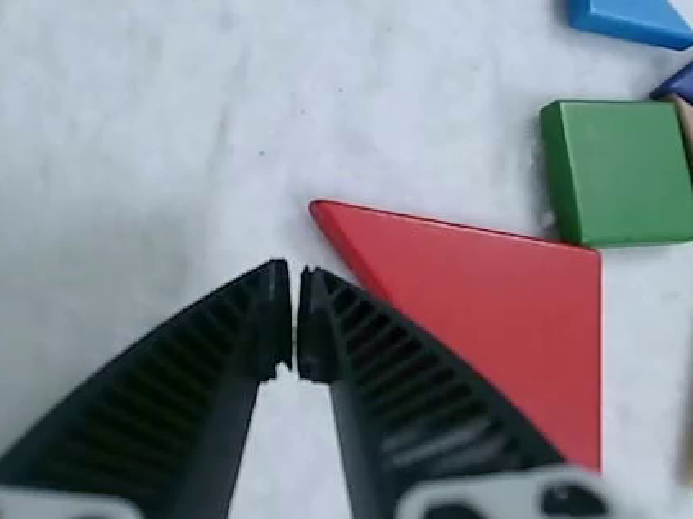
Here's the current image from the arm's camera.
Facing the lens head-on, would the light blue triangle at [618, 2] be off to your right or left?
left
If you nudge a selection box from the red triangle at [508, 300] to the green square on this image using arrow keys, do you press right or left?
right
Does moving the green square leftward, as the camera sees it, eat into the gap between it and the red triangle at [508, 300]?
yes
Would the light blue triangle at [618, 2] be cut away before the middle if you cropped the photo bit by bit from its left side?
no
